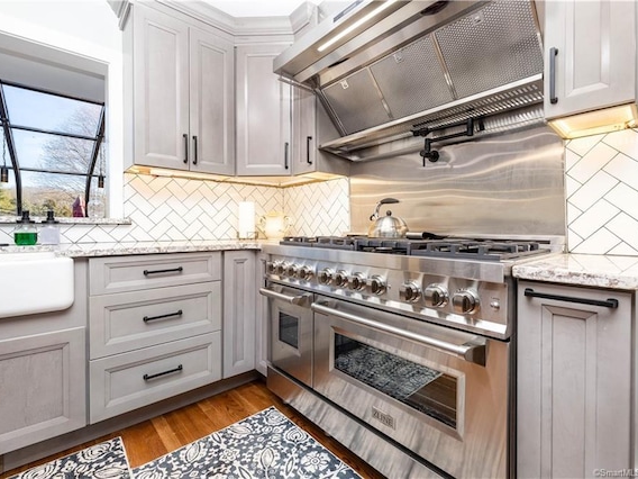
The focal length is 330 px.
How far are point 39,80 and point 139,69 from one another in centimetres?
114

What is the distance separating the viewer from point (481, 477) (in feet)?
3.40

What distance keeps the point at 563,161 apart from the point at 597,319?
867mm

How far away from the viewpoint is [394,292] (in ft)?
4.18

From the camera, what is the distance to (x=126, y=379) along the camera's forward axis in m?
1.73

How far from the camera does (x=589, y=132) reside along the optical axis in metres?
1.30

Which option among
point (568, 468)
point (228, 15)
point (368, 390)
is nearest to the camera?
point (568, 468)

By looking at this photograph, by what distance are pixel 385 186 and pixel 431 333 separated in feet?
4.09

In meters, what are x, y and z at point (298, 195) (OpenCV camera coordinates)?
(-0.18, -0.39, 2.84)

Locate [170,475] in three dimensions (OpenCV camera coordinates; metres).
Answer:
(-0.63, 1.01, 1.41)

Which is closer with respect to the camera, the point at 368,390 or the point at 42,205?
the point at 368,390

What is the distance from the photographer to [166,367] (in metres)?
1.85

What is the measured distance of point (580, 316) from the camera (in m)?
0.87

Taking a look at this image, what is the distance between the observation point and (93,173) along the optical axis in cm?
250

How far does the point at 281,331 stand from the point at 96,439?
1.06 m

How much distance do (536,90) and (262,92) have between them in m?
1.70

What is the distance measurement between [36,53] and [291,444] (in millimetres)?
2717

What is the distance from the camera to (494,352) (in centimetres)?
101

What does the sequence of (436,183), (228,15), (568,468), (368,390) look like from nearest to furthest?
(568,468) → (368,390) → (436,183) → (228,15)

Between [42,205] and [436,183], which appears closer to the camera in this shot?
[436,183]

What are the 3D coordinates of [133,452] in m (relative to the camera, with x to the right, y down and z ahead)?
(-0.88, 1.01, 1.58)

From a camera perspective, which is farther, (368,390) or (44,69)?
(44,69)

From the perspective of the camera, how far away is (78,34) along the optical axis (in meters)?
2.12
